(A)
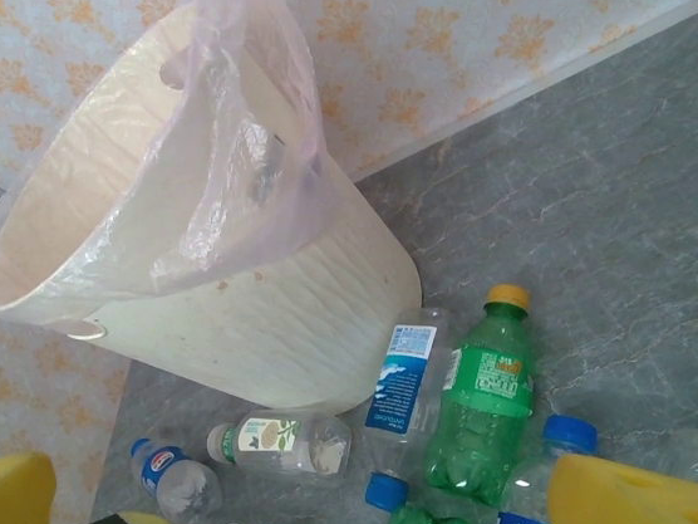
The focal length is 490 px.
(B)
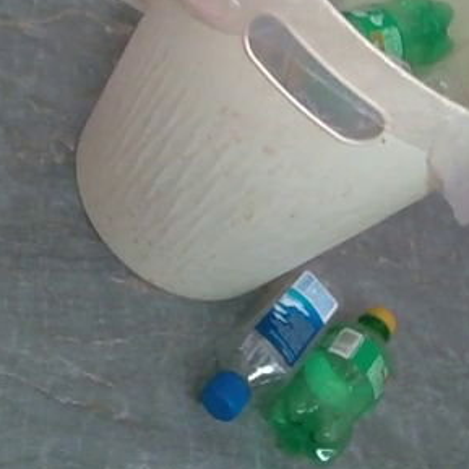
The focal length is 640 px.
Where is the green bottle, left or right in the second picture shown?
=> Right
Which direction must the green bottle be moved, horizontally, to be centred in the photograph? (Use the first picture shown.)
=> Left
